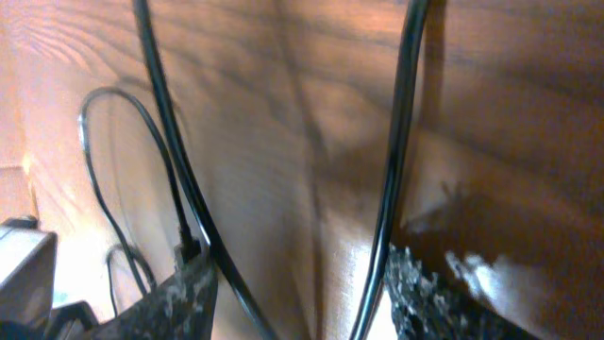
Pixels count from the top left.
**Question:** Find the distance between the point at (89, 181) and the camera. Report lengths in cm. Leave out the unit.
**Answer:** 33.5

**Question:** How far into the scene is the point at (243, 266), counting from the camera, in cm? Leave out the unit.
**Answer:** 15.1

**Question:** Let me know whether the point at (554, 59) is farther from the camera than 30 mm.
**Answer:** Yes.

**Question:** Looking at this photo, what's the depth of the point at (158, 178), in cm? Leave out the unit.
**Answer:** 20.6

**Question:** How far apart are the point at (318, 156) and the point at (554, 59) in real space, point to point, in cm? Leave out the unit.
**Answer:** 6.7

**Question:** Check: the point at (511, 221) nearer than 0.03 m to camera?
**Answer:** No.

